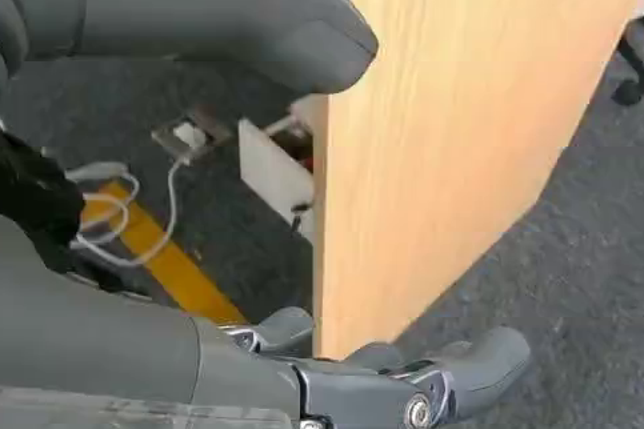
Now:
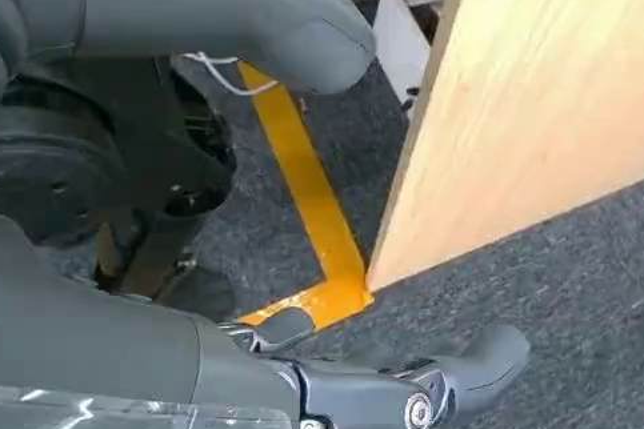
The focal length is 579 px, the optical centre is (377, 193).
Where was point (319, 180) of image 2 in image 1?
[236, 320]
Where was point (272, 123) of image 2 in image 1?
[173, 283]
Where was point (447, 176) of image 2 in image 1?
[358, 272]
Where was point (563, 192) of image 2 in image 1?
[460, 251]
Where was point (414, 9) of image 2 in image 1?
[273, 137]
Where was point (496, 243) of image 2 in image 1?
[421, 318]
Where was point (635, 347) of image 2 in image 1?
[572, 364]
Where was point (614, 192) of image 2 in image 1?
[501, 236]
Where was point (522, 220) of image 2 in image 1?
[434, 289]
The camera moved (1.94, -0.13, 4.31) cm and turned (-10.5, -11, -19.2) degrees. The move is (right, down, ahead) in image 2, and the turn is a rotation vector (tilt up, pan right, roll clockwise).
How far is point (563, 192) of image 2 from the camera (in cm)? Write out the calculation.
Same point in image 1: (460, 251)
Lens distortion: small
Without the rotation = (460, 251) rotated by (10.5, 11, 19.2) degrees = (568, 191)
Parallax in x = 568 - 563 = 5 px, too small to triangulate
Depth by eye: about 79.6 cm
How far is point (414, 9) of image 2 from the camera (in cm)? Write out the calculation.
Same point in image 1: (273, 137)
Lens distortion: small
Without the rotation = (273, 137) rotated by (10.5, 11, 19.2) degrees = (424, 16)
Parallax in x = 424 - 414 = 10 px
Pixels from centre = 424 - 377 = 47 px
Depth = (focal length * move right - pixels from centre * move ahead) / parallax = (579 * 1.94 - 47 * 4.31) / 10 = (1123.26 - 202.57) / 10 = 920.69 / 10 = 92.1 cm
